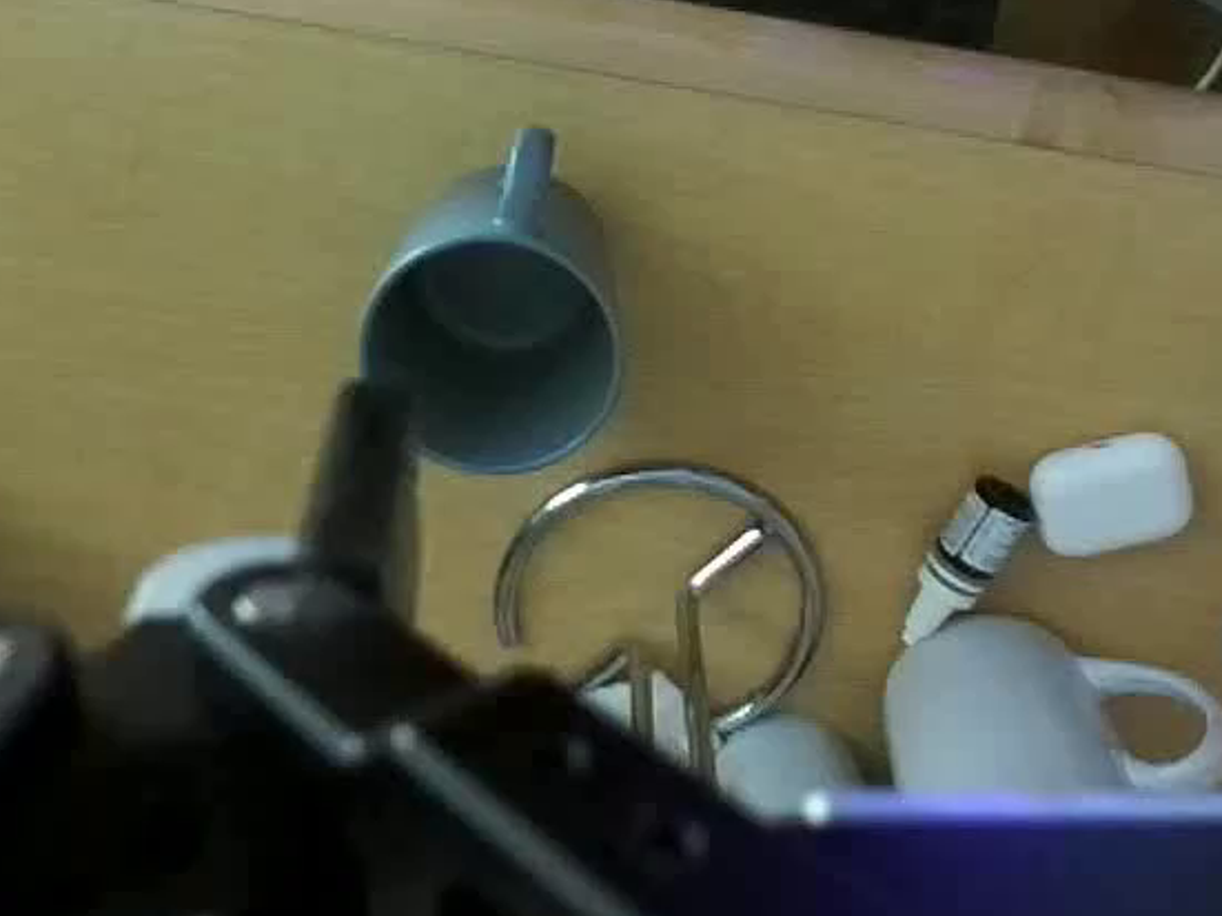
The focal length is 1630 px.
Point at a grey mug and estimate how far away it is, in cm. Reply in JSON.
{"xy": [493, 320], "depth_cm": 62.1}
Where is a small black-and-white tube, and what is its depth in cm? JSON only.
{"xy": [968, 553], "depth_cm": 62.8}
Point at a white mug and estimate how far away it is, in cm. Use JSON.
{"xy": [1014, 706], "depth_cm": 60.1}
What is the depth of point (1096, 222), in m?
0.608
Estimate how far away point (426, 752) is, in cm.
9.2
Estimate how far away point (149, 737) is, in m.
0.111
